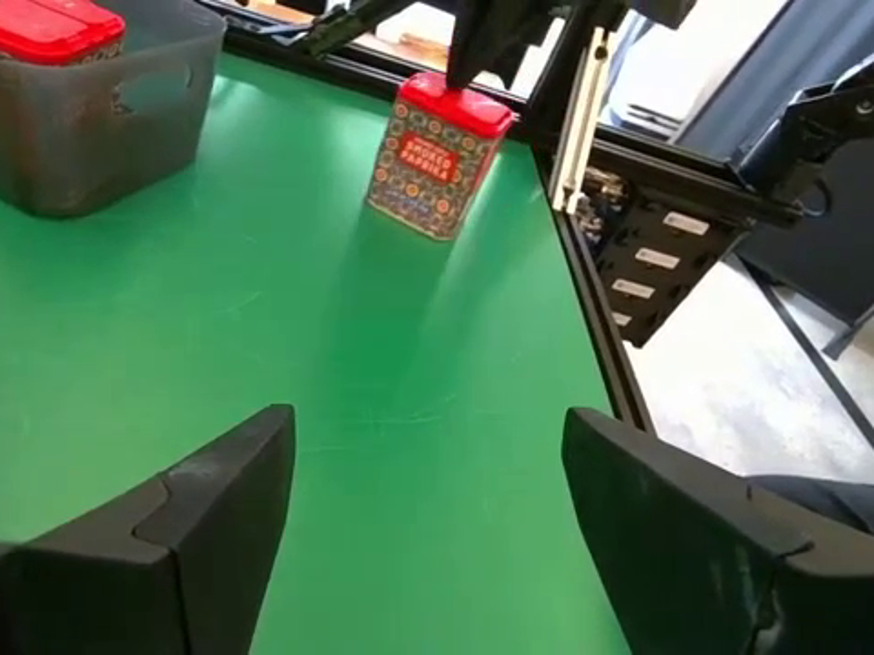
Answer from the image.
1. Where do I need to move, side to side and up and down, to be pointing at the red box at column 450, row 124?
Right by 3.8 centimetres, up by 5.3 centimetres.
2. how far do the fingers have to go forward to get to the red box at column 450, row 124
Roughly 25.9 centimetres.
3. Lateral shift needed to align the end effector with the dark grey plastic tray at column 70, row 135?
Left by 14.4 centimetres.
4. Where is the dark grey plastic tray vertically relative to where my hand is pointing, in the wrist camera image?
Up by 4.9 centimetres.
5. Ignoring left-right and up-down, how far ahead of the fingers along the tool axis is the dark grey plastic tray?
Roughly 18.3 centimetres.
